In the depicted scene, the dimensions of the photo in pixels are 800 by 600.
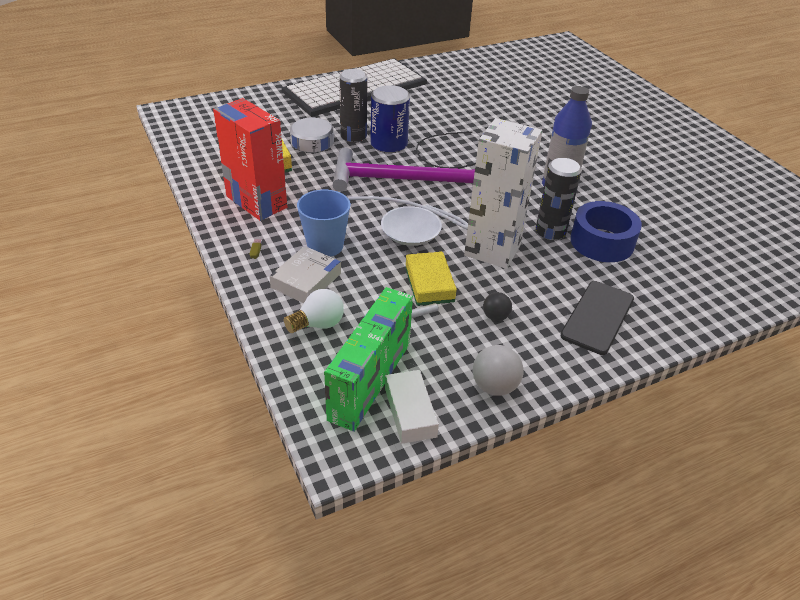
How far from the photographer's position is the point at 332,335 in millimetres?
1023

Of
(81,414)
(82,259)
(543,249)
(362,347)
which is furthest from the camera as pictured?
(82,259)

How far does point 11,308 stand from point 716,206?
71.59 inches

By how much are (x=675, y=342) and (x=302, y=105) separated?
2.949 ft

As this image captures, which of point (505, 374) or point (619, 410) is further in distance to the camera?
point (619, 410)

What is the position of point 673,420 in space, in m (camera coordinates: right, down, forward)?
(0.689, 0.303, 1.793)

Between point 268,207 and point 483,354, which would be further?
point 268,207

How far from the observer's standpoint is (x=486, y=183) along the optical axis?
106.5cm

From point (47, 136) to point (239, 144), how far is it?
1.909 m

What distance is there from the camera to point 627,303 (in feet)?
3.563

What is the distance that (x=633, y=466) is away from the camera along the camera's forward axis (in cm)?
168.7

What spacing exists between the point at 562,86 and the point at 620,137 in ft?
0.790

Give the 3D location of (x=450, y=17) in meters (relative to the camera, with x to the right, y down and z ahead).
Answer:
(0.241, -1.350, 3.403)

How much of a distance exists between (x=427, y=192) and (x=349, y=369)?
543 millimetres

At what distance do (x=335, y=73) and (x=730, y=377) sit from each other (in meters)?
1.293

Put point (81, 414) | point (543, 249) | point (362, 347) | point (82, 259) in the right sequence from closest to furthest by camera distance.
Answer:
point (362, 347)
point (543, 249)
point (81, 414)
point (82, 259)

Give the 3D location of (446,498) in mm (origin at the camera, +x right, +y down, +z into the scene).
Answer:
(105, 447, 1604)

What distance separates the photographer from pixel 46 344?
1.902 meters

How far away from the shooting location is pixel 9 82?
2988 millimetres

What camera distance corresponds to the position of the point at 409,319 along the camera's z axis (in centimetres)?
97.3

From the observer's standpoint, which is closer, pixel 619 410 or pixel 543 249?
pixel 543 249

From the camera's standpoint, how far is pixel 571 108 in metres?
1.220

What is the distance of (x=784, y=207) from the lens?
131.0 centimetres
